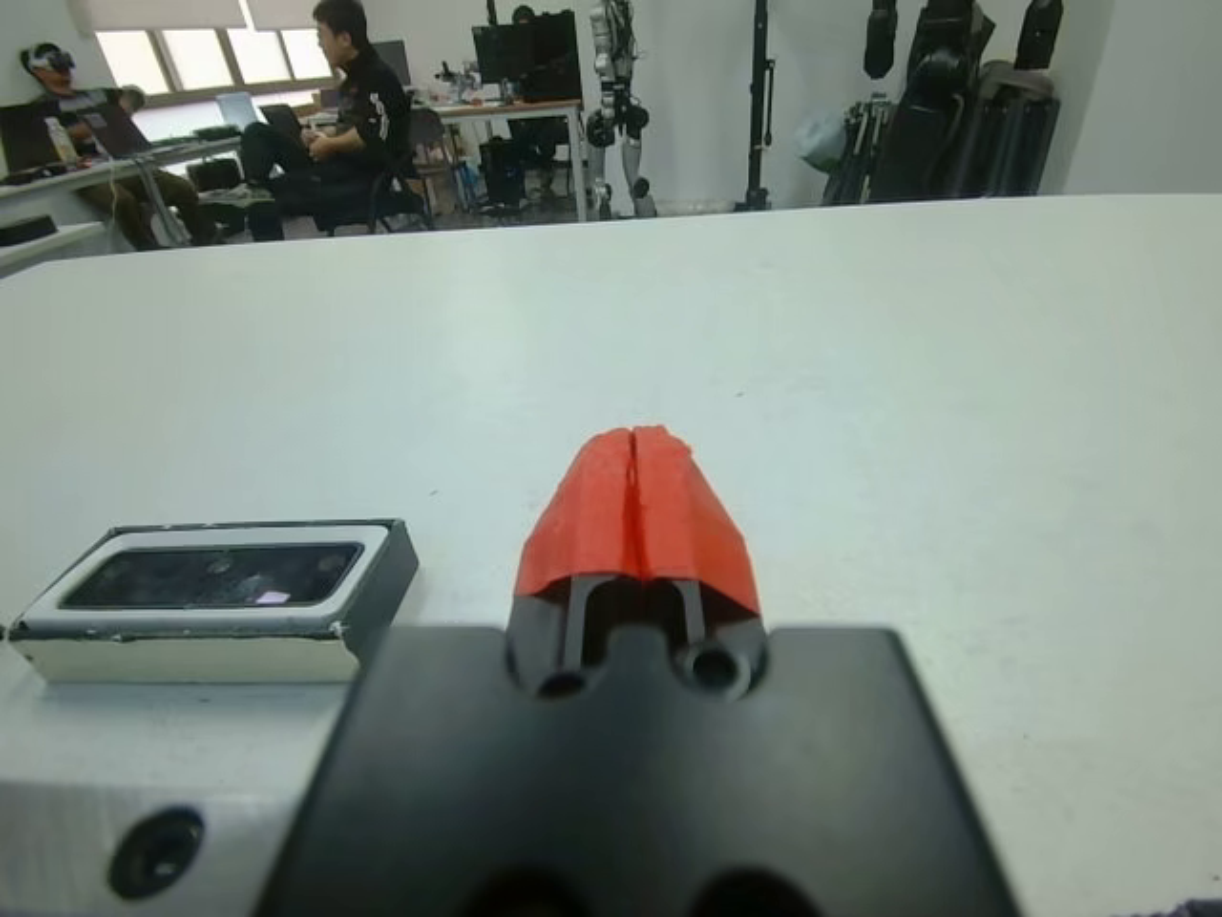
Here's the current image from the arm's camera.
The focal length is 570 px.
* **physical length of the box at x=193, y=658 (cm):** 11
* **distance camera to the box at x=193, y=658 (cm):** 15
